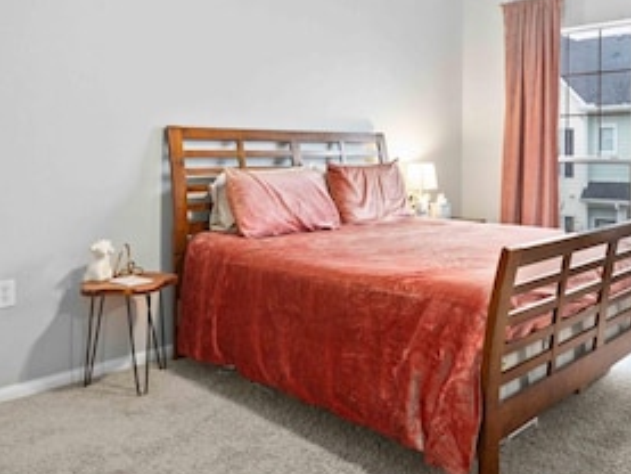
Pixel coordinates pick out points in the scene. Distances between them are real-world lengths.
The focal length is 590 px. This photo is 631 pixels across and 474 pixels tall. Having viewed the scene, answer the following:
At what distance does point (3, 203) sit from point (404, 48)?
2.91 metres

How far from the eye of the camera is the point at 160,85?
11.8ft

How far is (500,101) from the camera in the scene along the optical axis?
191 inches

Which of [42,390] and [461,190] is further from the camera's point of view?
[461,190]

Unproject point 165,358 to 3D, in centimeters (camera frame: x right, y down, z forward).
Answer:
(-75, 63, 370)

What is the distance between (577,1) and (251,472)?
3.93 m

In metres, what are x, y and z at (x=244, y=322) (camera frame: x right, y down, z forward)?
(-0.28, 0.38, 3.06)

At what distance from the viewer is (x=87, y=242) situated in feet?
11.4

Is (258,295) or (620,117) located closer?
(258,295)

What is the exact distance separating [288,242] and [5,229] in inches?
49.8

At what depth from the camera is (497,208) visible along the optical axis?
4984 millimetres

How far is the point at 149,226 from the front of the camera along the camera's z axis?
3.66 m

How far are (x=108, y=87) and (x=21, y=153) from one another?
516mm

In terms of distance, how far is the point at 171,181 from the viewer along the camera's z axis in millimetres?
3629

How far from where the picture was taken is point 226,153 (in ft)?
12.5

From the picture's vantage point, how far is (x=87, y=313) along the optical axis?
3.52 meters

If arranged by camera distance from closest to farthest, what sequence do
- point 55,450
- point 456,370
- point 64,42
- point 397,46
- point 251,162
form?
1. point 456,370
2. point 55,450
3. point 64,42
4. point 251,162
5. point 397,46

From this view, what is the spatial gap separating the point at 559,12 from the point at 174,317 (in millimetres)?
3456

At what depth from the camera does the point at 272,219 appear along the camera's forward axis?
138 inches

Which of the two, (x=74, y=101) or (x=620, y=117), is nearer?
(x=74, y=101)

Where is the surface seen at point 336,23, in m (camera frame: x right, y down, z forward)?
(0.17, -1.56, 4.26)

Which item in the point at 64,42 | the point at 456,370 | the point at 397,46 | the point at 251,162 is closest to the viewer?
the point at 456,370

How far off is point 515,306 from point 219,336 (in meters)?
1.72
